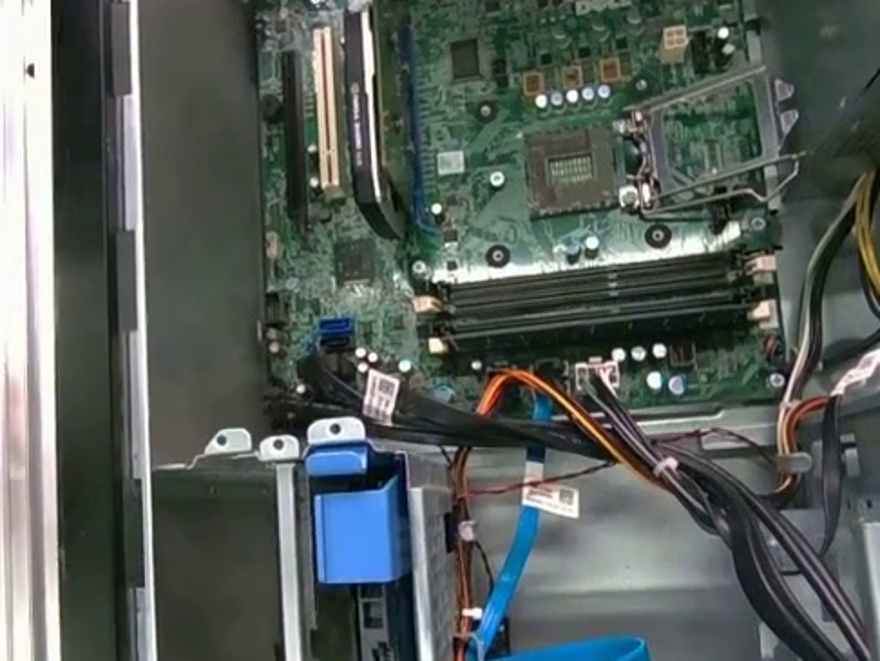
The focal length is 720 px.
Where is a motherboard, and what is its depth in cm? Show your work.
Pixel: (518, 176)
Edges: (265, 199), (774, 199)
Size in pixels = 774 - 265 = 509 px
True size ≈ 24.6 cm
Depth = focal length × true size / size in pixels = 720 × 24.6 / 509 = 34.8 cm
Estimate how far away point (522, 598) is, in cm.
35.3
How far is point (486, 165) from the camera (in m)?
0.36
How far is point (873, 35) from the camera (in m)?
0.23
